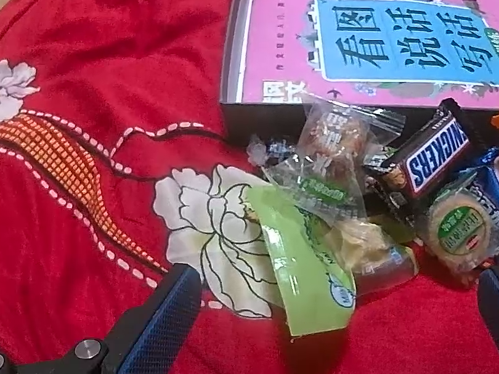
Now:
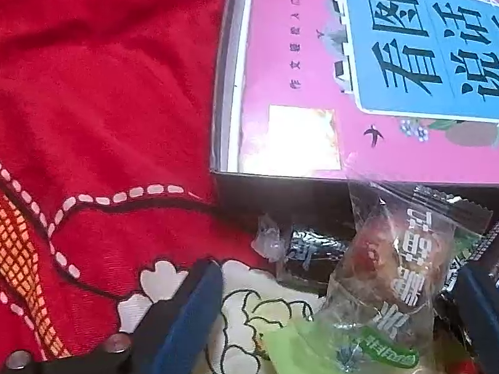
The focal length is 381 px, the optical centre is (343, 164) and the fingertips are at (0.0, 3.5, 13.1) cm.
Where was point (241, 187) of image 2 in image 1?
[240, 114]
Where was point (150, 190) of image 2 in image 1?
[181, 125]
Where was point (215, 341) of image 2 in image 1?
[218, 209]
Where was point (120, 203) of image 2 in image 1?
[161, 135]
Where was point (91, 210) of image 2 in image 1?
[142, 135]
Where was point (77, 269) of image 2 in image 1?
[130, 168]
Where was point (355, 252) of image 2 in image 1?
[303, 133]
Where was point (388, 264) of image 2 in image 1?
[320, 133]
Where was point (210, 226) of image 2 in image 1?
[219, 146]
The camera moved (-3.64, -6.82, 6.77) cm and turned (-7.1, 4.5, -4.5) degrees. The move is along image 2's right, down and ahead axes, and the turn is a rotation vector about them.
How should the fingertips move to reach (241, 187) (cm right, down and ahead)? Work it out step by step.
In image 1: (240, 114)
Lens distortion: small
Without the rotation = (240, 114) rotated by (7.1, -4.5, 4.5) degrees = (210, 53)
Disparity in y = 53 - 187 = -134 px
Pixels from centre = 53 - 164 = -111 px
Depth = (focal length * move down - pixels from centre * move ahead) / disparity = (381 * (-6.82) - (-111) * 6.77) / (-134) = (-2598.42 - (-751.47)) / (-134) = -1846.95 / (-134) = 13.8 cm
Right of the camera = (x - centre x) * depth / focal length = (241 - 343) * 13.8 / 381 = -3.7 cm
Down from the camera = (y - centre y) * depth / focal length = (187 - 164) * 13.8 / 381 = 0.8 cm
From the fingertips = (right, down, depth) - fingertips = (-3.7, 0.8, 13.8) - (0.0, 3.5, 13.1) = (-3.7, -2.7, 0.7) cm
Between the fingers? no
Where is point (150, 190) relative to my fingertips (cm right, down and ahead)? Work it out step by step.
In image 1: (181, 125)
Lens distortion: large, but it mostly cancels out here
Without the rotation = (181, 125) rotated by (7.1, -4.5, 4.5) degrees = (146, 59)
Disparity in y = 59 - 190 = -131 px
Pixels from centre = 59 - 164 = -105 px
Depth = (focal length * move down - pixels from centre * move ahead) / disparity = (381 * (-6.82) - (-105) * 6.77) / (-131) = (-2598.42 - (-710.85)) / (-131) = -1887.57 / (-131) = 14.4 cm
Right of the camera ~ -8.0 cm
Down from the camera ~ 1.0 cm
From the fingertips = (right, down, depth) - fingertips = (-8.0, 1.0, 14.4) - (0.0, 3.5, 13.1) = (-8.0, -2.5, 1.3) cm
Between the fingers? no
